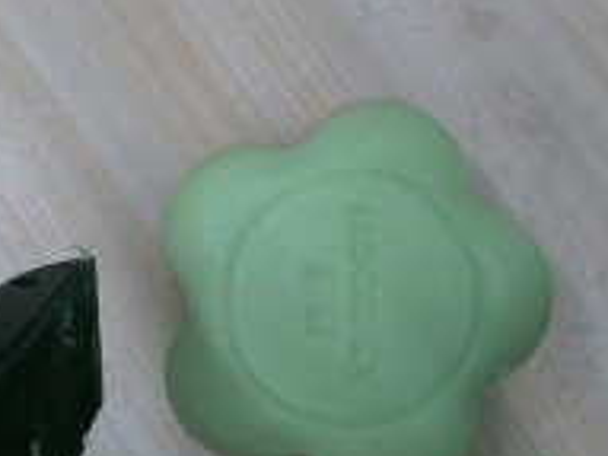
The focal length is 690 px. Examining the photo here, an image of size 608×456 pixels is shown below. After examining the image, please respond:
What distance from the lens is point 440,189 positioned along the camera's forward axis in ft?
0.35

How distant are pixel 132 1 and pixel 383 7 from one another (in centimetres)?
5.1

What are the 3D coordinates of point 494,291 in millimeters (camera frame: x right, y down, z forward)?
(29, 10, 105)

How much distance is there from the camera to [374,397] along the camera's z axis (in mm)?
101

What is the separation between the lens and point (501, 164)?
14.0 centimetres

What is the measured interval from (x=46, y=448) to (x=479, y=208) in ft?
0.23

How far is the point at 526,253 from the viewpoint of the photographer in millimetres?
108

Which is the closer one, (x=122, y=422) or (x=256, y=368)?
(x=256, y=368)

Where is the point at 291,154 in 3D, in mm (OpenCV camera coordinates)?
(-2, -11, 110)

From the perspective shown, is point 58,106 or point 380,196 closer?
point 380,196

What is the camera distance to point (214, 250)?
0.10 meters

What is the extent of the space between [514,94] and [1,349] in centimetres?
11.0

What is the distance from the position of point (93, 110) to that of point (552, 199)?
9.4 cm

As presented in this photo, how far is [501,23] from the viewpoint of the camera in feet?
0.47

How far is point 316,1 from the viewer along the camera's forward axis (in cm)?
14.1

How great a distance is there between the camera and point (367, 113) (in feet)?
0.36

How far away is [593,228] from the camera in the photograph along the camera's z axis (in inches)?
5.50

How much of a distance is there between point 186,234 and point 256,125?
4.0cm

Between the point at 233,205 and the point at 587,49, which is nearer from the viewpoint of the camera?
the point at 233,205

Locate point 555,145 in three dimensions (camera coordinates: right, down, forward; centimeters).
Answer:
(5.1, -1.7, 14.1)
